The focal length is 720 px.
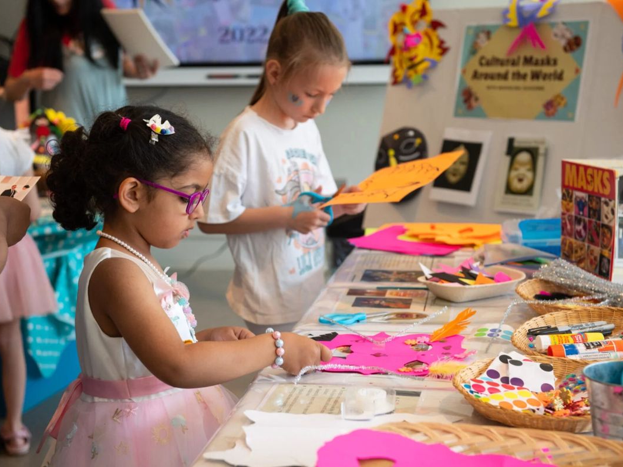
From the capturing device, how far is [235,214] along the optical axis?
1.71 metres

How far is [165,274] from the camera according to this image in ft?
3.80

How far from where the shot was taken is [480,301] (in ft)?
4.66

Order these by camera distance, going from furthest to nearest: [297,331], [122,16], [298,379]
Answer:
[122,16]
[297,331]
[298,379]

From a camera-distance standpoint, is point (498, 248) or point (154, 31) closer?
point (498, 248)

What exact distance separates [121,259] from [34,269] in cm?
153

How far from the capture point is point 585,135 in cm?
217

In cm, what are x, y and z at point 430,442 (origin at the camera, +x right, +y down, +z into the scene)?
(12, 22, 75)

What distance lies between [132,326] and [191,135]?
323 mm

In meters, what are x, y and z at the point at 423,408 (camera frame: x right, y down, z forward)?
(0.14, 0.22, 0.91)

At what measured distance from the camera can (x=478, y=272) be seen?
150cm

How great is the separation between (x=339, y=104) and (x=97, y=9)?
75.8 inches

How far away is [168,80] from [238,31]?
59 centimetres

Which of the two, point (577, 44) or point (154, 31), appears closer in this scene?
point (577, 44)

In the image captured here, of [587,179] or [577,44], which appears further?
[577,44]

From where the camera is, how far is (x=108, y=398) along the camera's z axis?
3.51 ft

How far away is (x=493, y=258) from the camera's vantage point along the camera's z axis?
170cm

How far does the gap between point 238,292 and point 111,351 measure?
0.83 m

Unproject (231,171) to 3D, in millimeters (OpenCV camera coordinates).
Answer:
(-195, -150, 1736)

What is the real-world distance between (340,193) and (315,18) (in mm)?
432

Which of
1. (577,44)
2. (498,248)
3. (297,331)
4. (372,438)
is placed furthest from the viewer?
(577,44)

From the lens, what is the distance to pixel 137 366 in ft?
3.46

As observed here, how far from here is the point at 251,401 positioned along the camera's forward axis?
3.09ft
